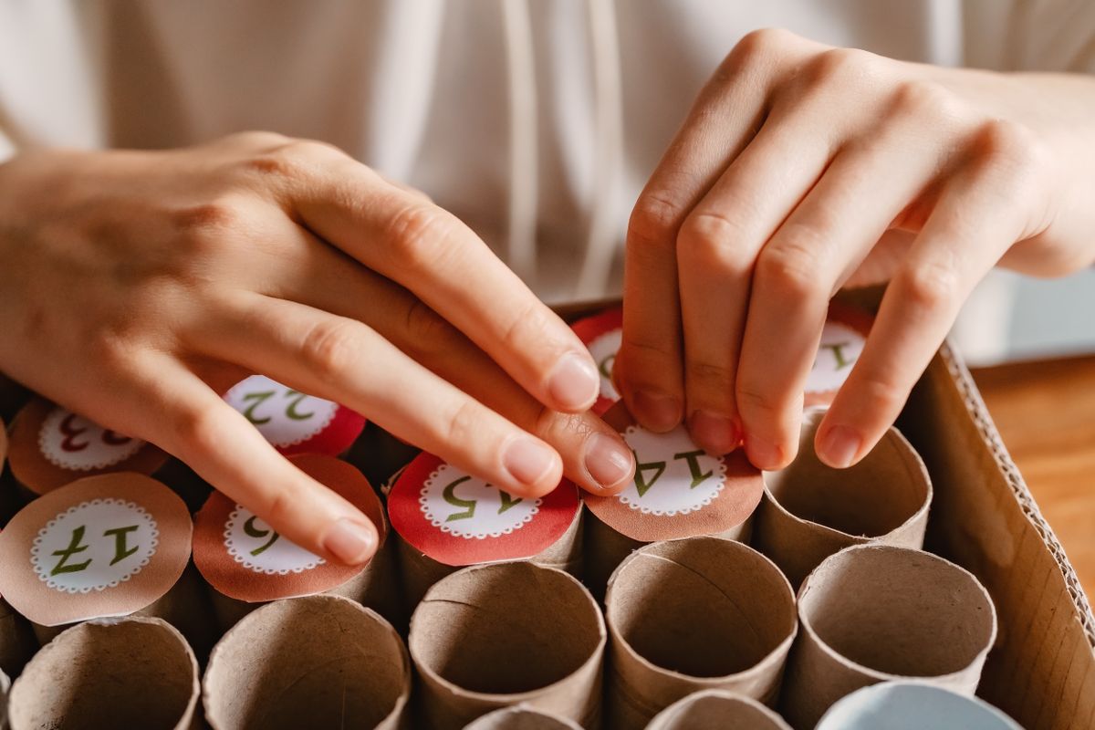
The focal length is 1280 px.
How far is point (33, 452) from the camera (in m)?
0.33
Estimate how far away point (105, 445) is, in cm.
32.7
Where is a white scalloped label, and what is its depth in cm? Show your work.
Location: (94, 545)
Edges: (32, 565), (155, 526)
Apparent size = √((155 − 32)² + (565 − 526)²) = 129 px
Actual size ≈ 3.0 cm
Distance from the camera = focal length × actual size / apparent size = 1280 × 3.0 / 129 = 29.8 cm
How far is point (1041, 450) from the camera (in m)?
0.40
